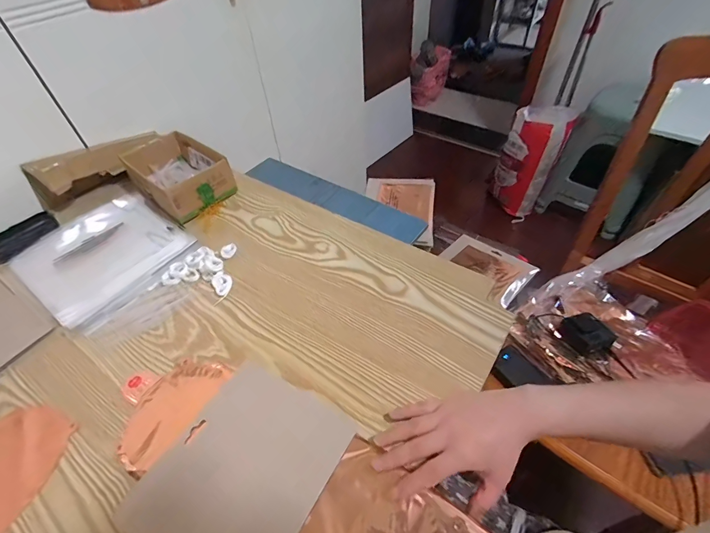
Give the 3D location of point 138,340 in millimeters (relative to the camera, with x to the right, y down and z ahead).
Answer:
(-292, 99, 479)

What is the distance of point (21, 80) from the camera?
1.970ft

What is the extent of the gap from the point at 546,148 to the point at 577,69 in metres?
0.323

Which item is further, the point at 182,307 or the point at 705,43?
the point at 705,43

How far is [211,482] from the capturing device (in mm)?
358

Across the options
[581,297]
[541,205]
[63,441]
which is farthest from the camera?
[541,205]

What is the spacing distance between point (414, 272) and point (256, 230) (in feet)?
0.923

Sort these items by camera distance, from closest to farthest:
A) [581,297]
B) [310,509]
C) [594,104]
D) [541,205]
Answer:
1. [310,509]
2. [581,297]
3. [594,104]
4. [541,205]

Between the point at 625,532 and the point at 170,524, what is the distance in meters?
0.937

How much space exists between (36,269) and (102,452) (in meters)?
0.340

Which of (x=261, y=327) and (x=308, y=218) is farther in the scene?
(x=308, y=218)

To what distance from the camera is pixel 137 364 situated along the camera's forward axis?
0.455 metres

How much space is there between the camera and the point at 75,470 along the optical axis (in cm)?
37.5

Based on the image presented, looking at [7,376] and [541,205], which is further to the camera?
[541,205]

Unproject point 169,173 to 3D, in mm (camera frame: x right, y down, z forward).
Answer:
(-378, -189, 724)

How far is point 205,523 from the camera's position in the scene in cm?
33.7

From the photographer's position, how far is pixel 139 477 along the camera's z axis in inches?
14.42

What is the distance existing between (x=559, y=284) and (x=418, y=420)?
738 millimetres

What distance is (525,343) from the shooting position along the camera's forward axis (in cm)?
79.1

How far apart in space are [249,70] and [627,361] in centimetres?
114.9

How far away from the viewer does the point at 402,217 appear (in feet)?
2.148

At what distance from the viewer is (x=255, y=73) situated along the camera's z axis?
97.0 centimetres

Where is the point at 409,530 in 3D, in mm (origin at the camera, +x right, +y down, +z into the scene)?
(50, 238, 322)
